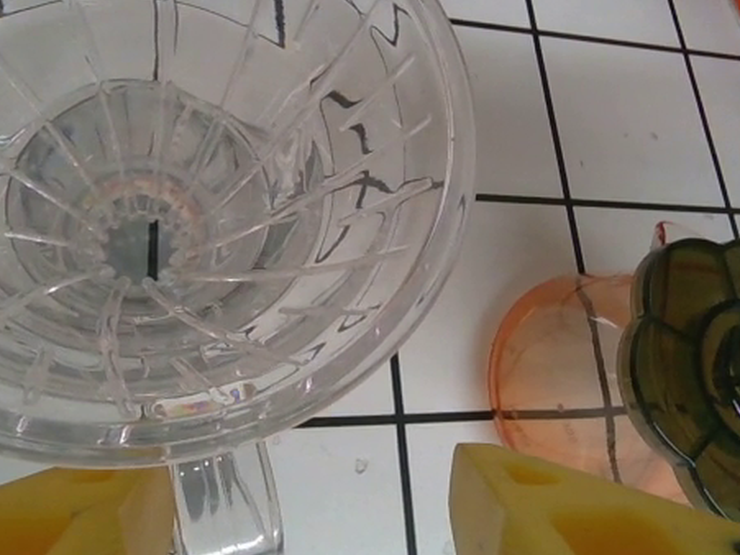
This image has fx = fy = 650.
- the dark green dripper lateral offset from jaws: 0.13 m right
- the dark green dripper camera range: 0.19 m
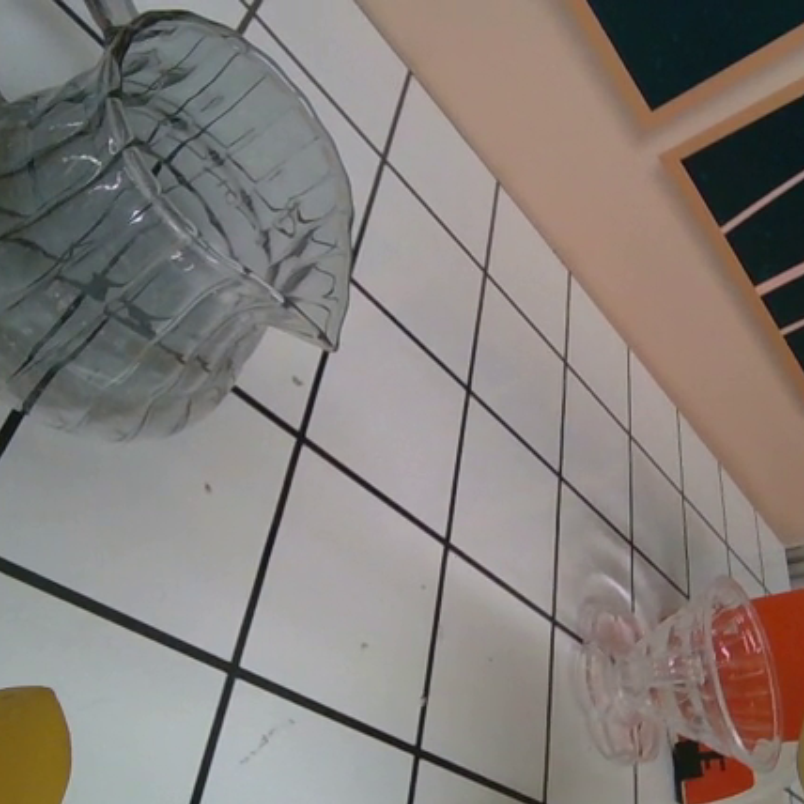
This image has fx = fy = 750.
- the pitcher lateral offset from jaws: 0.08 m left
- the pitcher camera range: 0.18 m
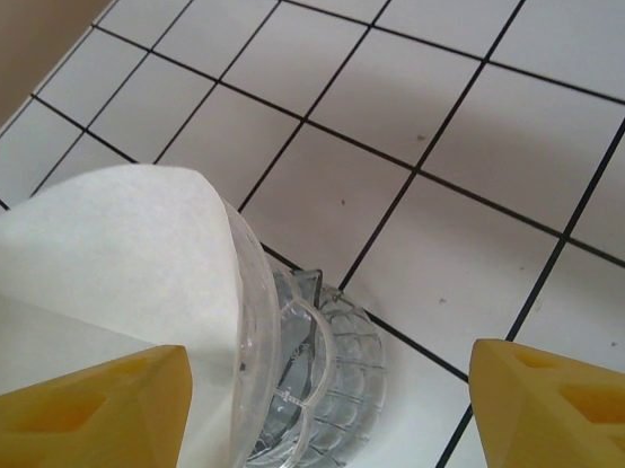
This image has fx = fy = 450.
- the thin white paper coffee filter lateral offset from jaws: 0.06 m left
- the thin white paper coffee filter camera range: 0.13 m
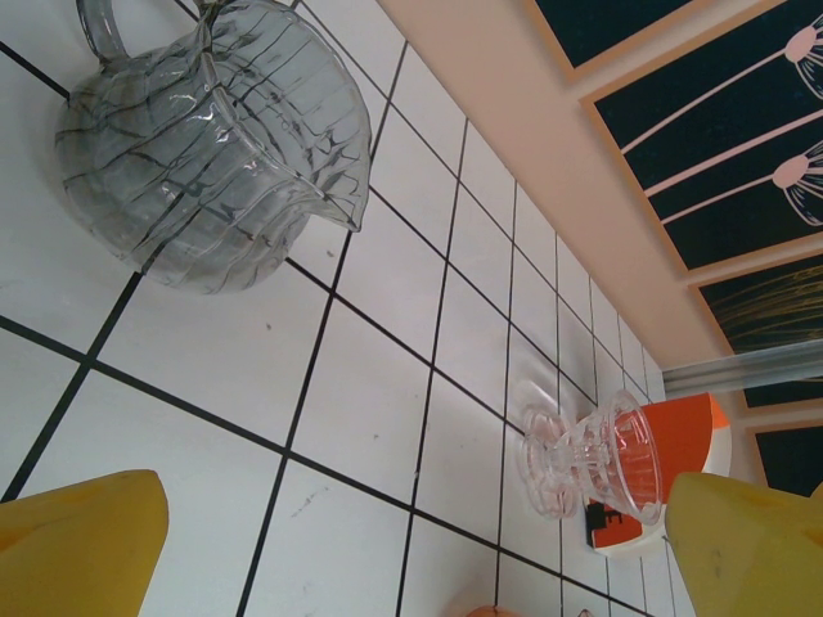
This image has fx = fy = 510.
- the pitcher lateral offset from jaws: 0.07 m left
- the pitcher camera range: 0.17 m
